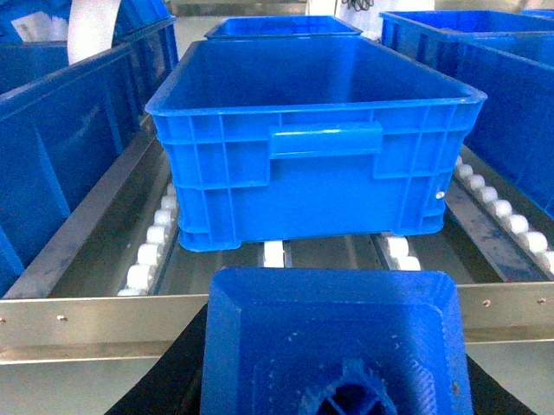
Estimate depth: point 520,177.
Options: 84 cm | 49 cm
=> 49 cm
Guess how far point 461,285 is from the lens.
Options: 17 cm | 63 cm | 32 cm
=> 32 cm
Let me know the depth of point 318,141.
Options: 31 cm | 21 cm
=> 31 cm
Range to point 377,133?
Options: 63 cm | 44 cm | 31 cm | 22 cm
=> 31 cm
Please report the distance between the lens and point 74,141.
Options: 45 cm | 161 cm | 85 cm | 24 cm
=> 45 cm
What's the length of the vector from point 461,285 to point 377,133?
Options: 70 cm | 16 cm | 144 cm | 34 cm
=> 16 cm
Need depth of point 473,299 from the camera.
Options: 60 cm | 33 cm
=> 33 cm
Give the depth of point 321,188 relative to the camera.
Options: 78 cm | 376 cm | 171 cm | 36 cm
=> 36 cm
